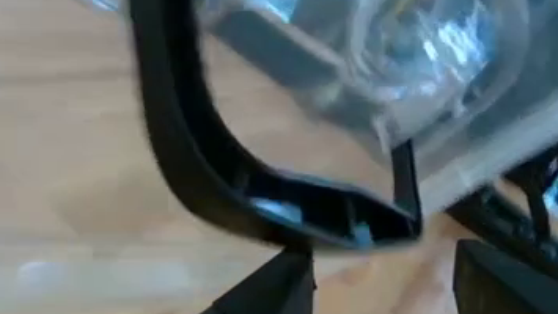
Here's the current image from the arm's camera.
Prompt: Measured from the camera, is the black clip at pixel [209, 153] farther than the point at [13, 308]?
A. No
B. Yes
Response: A. No

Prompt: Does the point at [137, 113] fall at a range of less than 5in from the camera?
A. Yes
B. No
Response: B. No

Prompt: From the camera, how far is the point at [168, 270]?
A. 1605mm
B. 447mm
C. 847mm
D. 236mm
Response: D. 236mm

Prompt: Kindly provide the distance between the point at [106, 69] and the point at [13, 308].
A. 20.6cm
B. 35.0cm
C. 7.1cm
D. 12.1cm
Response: A. 20.6cm

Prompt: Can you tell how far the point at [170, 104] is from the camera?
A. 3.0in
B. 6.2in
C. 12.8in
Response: A. 3.0in

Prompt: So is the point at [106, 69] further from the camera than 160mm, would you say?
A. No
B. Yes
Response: B. Yes

